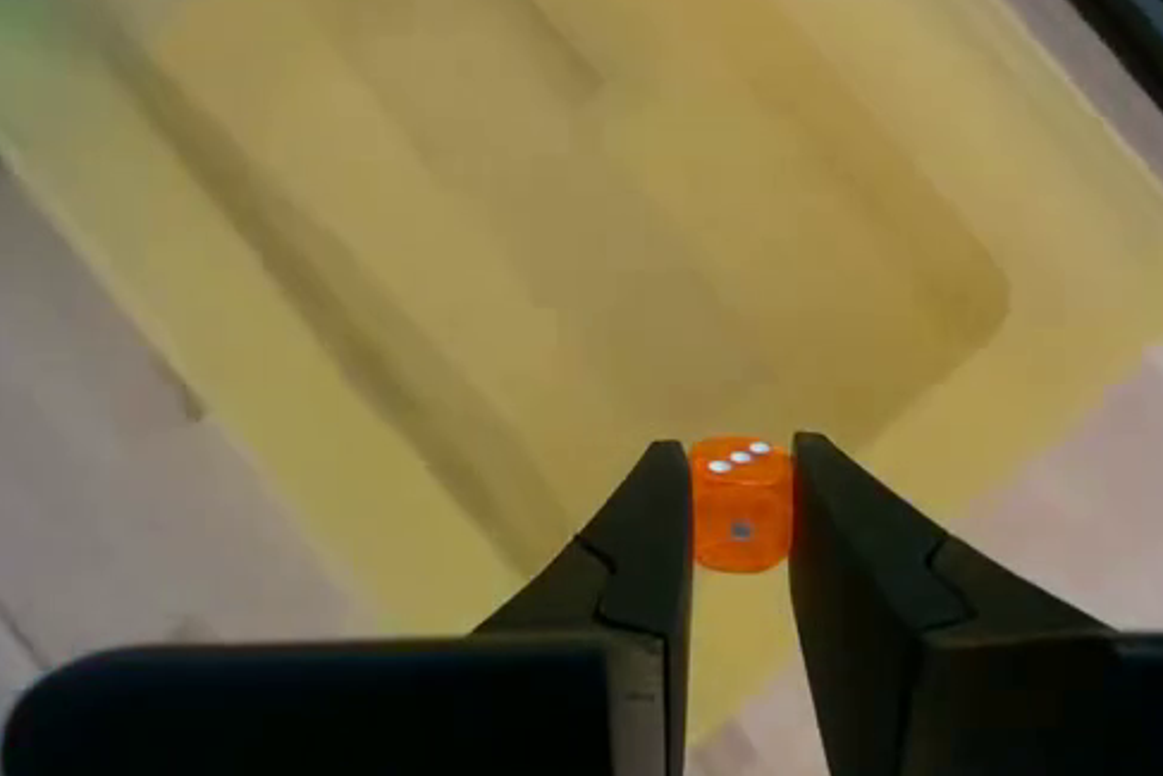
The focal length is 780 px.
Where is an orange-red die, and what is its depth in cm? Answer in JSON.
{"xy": [743, 471], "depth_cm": 10.2}
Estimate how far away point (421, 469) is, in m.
0.23
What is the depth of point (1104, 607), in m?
0.23
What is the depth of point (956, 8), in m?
0.23
